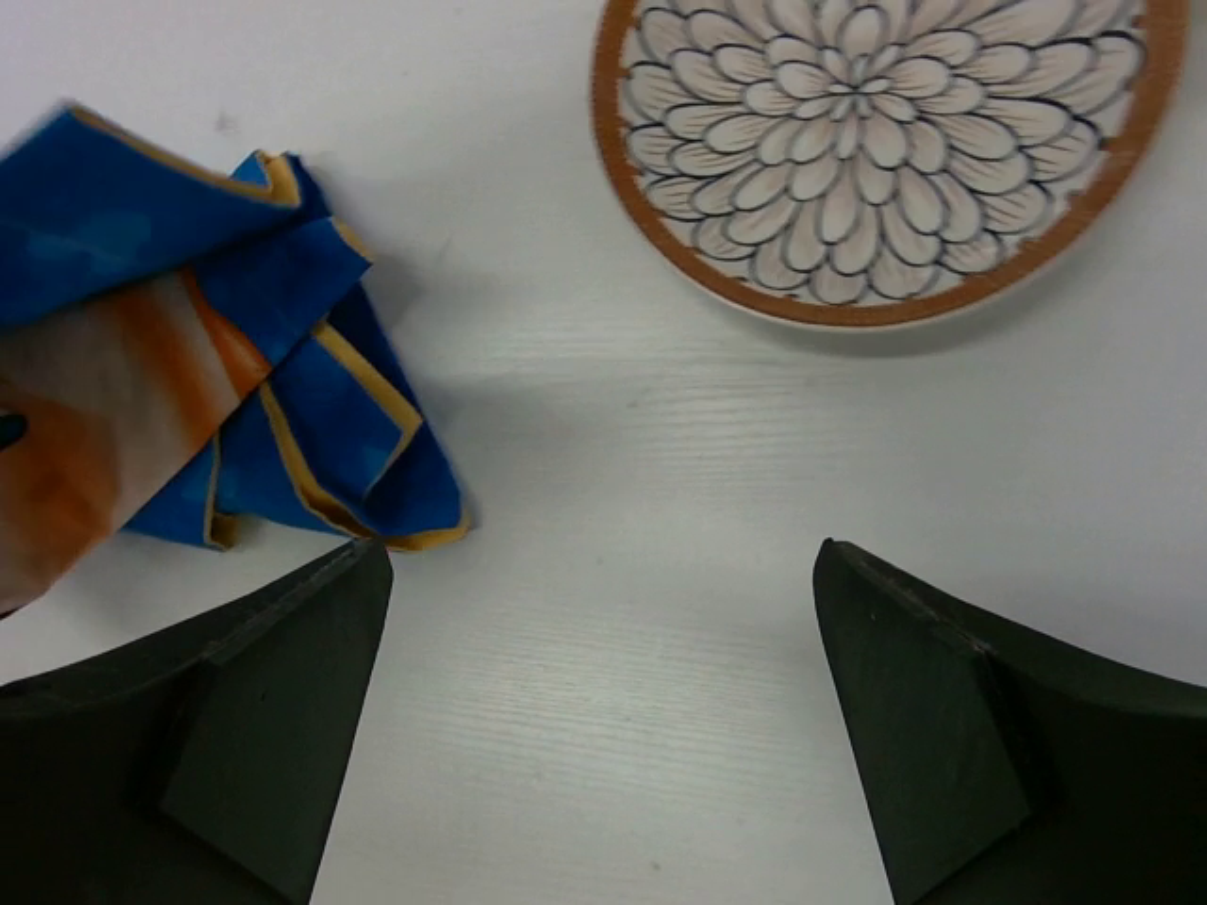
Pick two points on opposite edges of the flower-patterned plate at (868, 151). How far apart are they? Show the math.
True span ~ 18.3 cm
Edge pixels: (602, 164), (1138, 164)
Span in the image = 1138 - 602 = 536 px
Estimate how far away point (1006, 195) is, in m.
0.271
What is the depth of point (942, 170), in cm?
28.3
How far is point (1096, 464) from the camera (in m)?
0.269
